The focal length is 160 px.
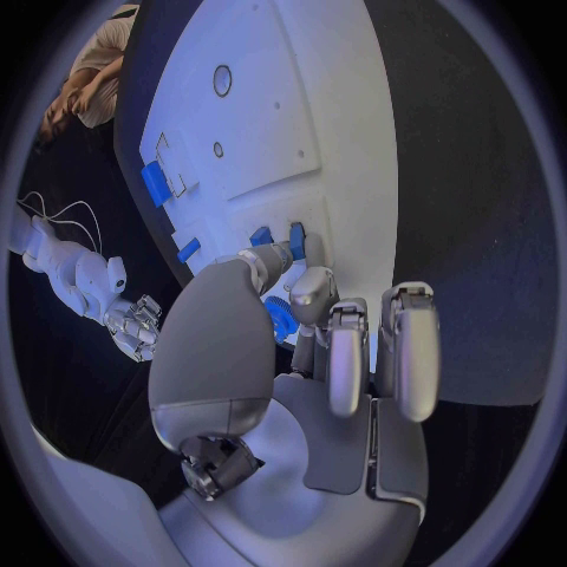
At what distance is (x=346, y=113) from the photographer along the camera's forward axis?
2.83 inches

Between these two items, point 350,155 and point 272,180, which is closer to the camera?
point 350,155

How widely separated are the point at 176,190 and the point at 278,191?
148 mm

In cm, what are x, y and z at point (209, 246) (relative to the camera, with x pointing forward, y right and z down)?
(23.0, -11.8, -4.7)

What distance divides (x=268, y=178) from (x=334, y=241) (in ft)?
0.222

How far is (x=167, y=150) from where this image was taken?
0.454 feet

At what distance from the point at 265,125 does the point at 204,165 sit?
0.093 meters

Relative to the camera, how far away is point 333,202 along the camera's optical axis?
11.1cm

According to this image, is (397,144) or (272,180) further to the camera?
(272,180)

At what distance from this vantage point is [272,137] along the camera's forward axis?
0.096 meters

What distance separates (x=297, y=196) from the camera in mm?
118

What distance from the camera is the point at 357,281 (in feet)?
0.465

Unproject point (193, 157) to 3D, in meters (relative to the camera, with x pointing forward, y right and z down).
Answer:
(0.146, -0.108, -0.117)

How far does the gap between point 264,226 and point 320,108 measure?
95 mm

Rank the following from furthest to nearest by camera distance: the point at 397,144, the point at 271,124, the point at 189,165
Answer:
the point at 189,165 > the point at 271,124 > the point at 397,144

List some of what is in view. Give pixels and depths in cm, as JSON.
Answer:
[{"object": "gear", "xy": [280, 320], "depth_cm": 22.3}]

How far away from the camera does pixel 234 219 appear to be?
0.551 ft

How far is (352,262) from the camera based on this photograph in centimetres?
13.3
